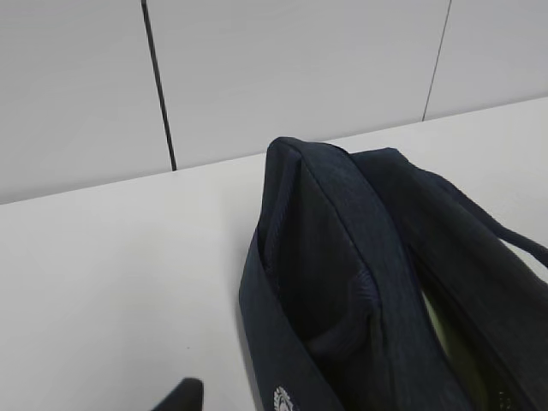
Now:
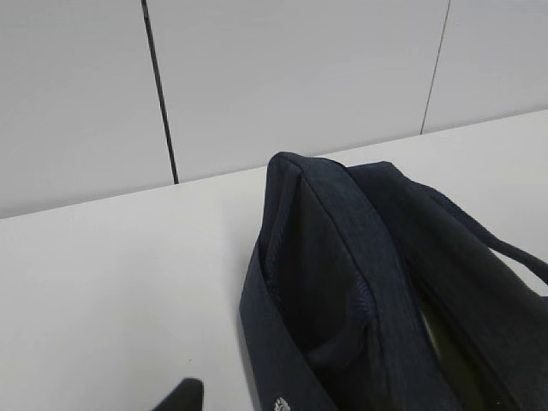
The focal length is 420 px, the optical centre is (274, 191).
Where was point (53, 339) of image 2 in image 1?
[49, 328]
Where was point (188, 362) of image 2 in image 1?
[186, 351]
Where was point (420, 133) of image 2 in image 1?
[422, 119]
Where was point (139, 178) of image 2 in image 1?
[135, 165]
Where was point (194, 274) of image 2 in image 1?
[192, 262]
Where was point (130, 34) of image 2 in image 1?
[125, 16]
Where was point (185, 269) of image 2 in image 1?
[183, 257]
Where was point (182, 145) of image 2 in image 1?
[180, 131]
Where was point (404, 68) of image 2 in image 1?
[407, 52]
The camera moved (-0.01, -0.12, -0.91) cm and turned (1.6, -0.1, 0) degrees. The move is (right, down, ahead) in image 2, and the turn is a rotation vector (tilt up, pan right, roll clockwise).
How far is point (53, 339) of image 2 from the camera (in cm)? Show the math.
Match in image 1: (49, 328)
Lens distortion: small
Corrected for the turn = (49, 328) rotated by (-1.6, 0.1, 0) degrees = (48, 341)
Disparity in x = 48 - 53 = -5 px, too small to triangulate
Depth ≈ 38.8 cm
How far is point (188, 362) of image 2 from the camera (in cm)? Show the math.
Match in image 1: (186, 351)
Lens distortion: small
Corrected for the turn = (186, 351) rotated by (-1.6, 0.1, 0) degrees = (186, 365)
Disparity in y = 365 - 362 = 3 px, too small to triangulate
Depth ≈ 37.2 cm
